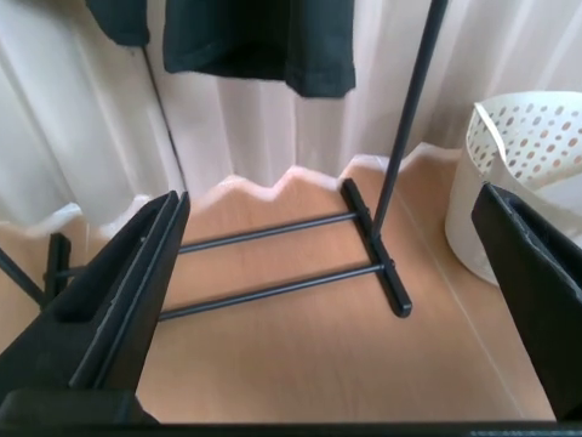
Prompt: From this vantage point, how far off is the spot at [561, 75]? I need it in millimeters.
Response: Depth: 1063 mm.

Prompt: From this vantage point, how far off is the spot at [341, 138]? I need it in millimeters.
Response: Depth: 1024 mm.

Prompt: From this vantage point, how far off is the spot at [267, 198]? I need it in millimeters.
Response: Depth: 1082 mm.

Prompt: From this vantage point, how far off is the spot at [449, 255]? I need it in millimeters.
Response: Depth: 957 mm.

Prompt: From this vantage point, how far off is the spot at [508, 154]? I need it in millimeters.
Response: Depth: 975 mm.

Prompt: From this vantage point, how far off is the spot at [165, 113]? I need it in millimeters.
Response: Depth: 819 mm.

Prompt: Estimate how far the spot at [267, 198] lies from the spot at [561, 75] in the physical scene. I need it in millimeters.
Response: Straight line: 881 mm.

Prompt: The spot at [508, 154] to the spot at [449, 255], how far? I need it in millimeters.
Response: That's roughly 298 mm.

